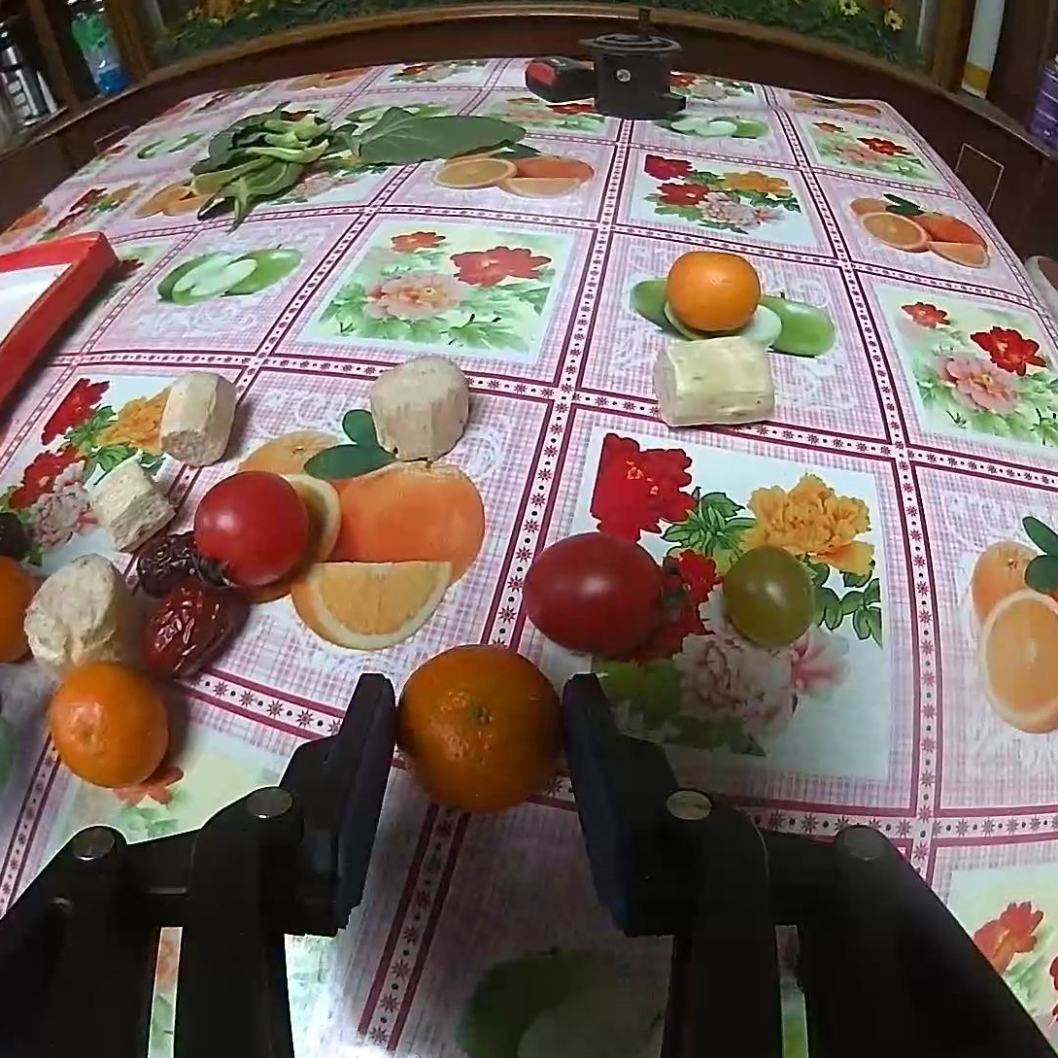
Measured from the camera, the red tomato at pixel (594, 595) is 13.1 centimetres away.
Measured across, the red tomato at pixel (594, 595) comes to 3.3 centimetres.
